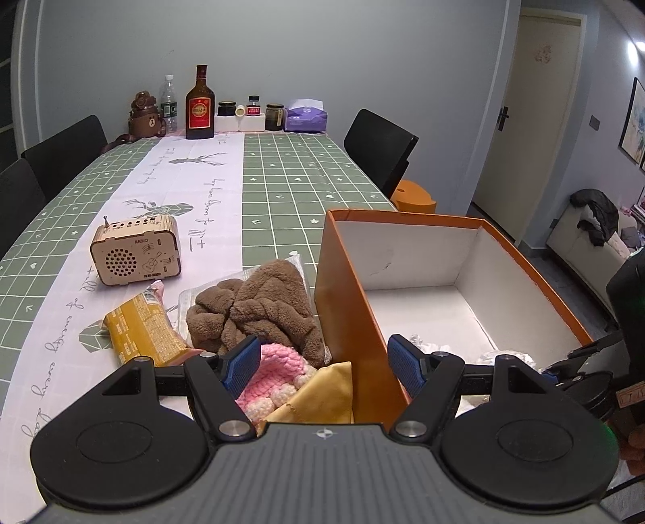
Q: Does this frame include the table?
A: Yes
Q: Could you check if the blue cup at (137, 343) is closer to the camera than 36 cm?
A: There isn't a blue cup in this view.
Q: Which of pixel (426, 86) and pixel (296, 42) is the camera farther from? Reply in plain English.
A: Pixel (426, 86).
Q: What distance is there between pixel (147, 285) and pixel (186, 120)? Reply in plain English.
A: Roughly 73.0 cm in a straight line.
